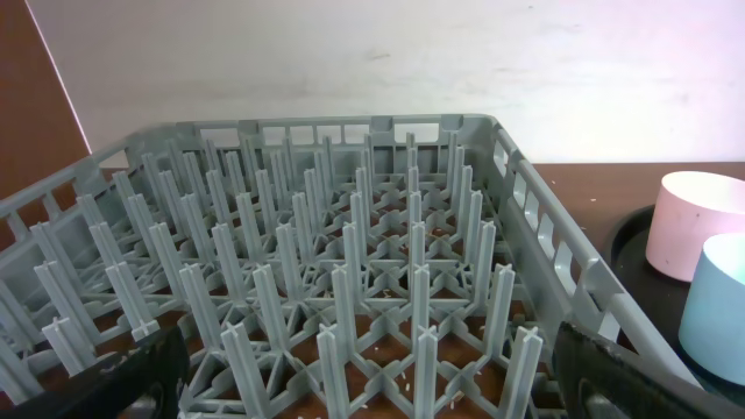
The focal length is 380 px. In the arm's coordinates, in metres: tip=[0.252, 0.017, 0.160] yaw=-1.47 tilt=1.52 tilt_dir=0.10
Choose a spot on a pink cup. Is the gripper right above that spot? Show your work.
Pink cup: at (696, 221)
Where the gripper would land: below the picture
Offset right in the picture ≈ 0.270 m
Offset up in the picture ≈ 0.205 m
Picture right, in the arm's axes = (cos(yaw), sin(yaw)) = (cos(-1.47), sin(-1.47)) = (0.101, -0.995)
Picture up, in the arm's axes = (-sin(yaw), cos(yaw)) = (0.995, 0.101)
Move = offset right · picture right + offset up · picture up = 0.270 · (0.101, -0.995) + 0.205 · (0.995, 0.101) = (0.231, -0.248) m
Target = tip + move = (0.252, 0.017) + (0.231, -0.248) = (0.483, -0.231) m
Length of the move = √(0.231² + (-0.248)²) = 0.339 m
Lined up (within 0.02 m)? 0.339 ≥ 0.02, so no
